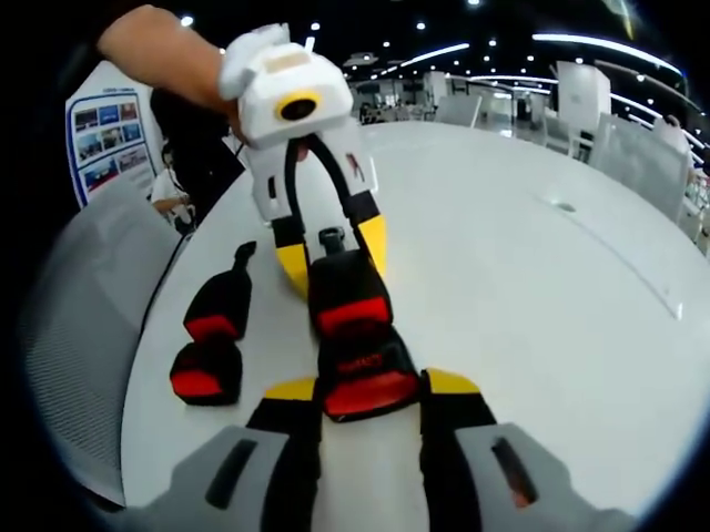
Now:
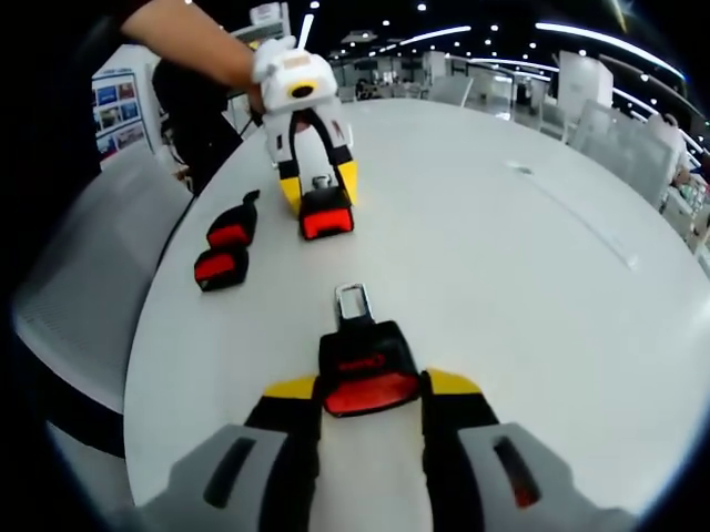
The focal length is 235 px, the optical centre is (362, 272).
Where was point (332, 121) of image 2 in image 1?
[347, 154]
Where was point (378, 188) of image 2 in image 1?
[408, 246]
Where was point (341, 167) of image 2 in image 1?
[363, 226]
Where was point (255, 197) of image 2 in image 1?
[250, 253]
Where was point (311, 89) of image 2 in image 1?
[312, 104]
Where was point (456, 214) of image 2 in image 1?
[512, 286]
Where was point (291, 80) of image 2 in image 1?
[279, 91]
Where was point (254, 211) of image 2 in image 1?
[248, 279]
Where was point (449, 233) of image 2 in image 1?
[510, 320]
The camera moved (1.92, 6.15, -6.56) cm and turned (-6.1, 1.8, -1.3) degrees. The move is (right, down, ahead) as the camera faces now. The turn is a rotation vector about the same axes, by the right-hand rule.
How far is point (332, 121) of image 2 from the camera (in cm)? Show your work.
Same point in image 1: (347, 154)
Lens distortion: too large to triangulate
Estimated depth: about 22.1 cm
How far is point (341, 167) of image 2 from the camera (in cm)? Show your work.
Same point in image 1: (363, 226)
Lens distortion: too large to triangulate
Estimated depth: about 23.9 cm
